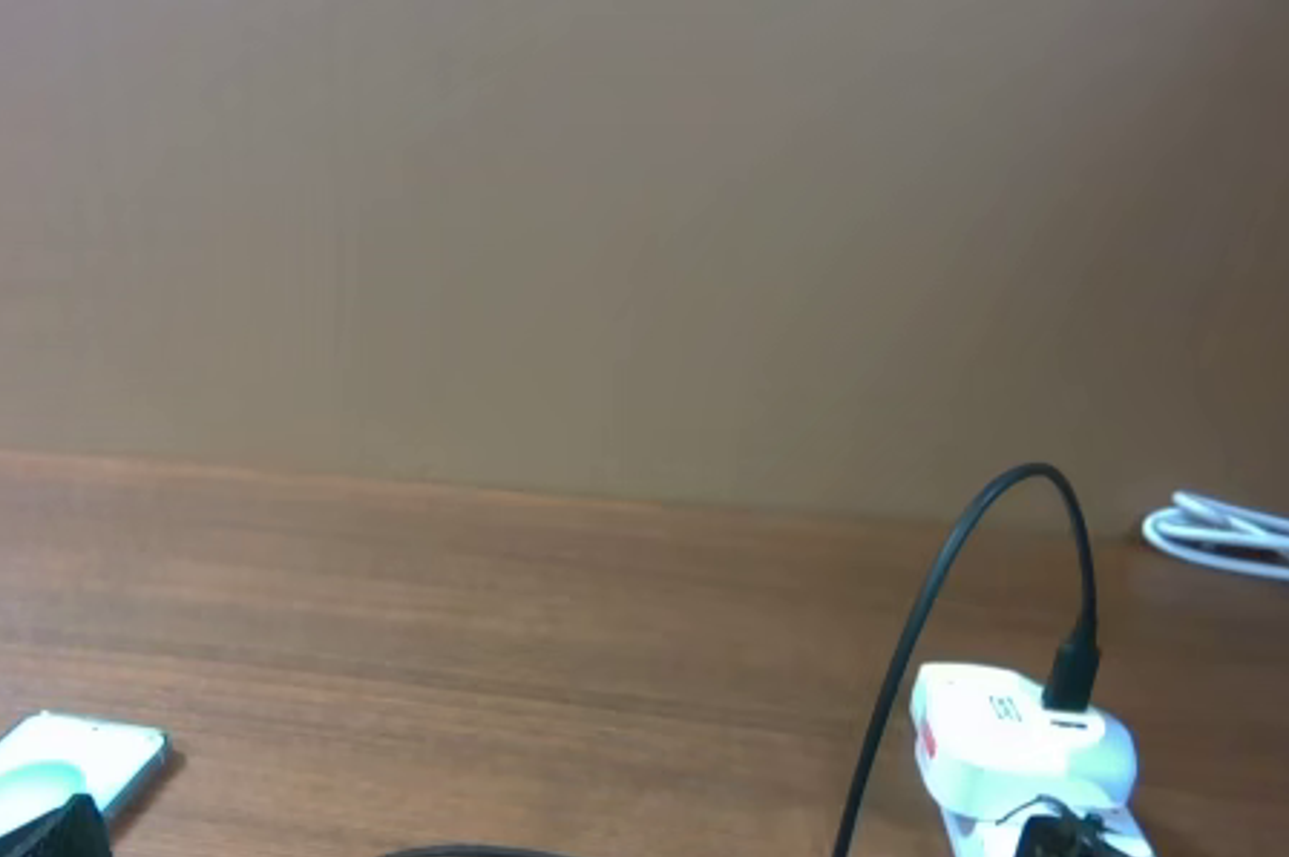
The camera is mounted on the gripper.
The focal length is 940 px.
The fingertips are 19 cm off the table.
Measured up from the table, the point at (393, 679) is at 0 cm.
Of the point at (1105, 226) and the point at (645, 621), the point at (1105, 226) is higher.
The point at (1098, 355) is 12 cm above the table.
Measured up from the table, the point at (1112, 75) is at 27 cm.
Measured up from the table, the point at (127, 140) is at 22 cm.
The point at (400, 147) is 22 cm above the table.
